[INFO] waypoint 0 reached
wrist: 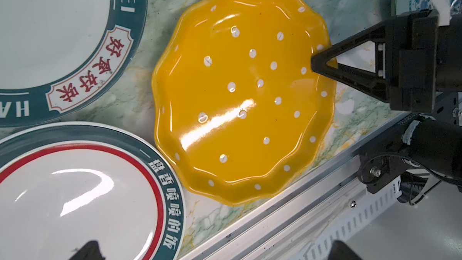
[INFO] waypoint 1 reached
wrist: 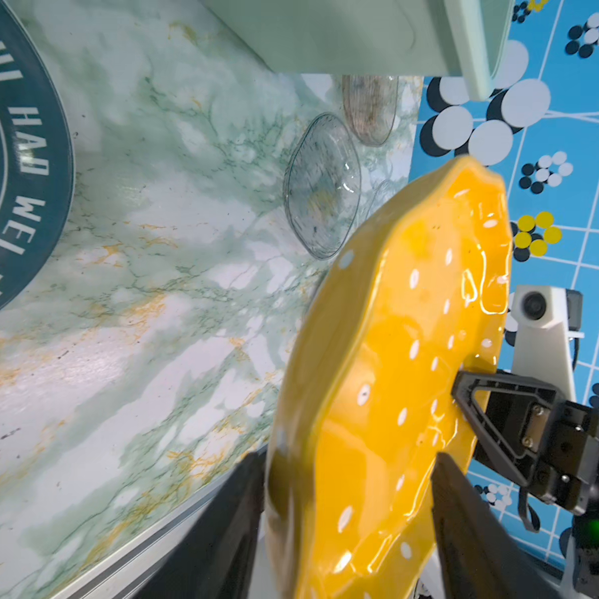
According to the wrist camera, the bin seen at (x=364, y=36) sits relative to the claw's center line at 0.124 m up.
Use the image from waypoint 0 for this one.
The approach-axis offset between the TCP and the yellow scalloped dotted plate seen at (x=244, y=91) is 0.175 m.
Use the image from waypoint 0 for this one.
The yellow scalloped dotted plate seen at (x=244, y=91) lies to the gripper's right.
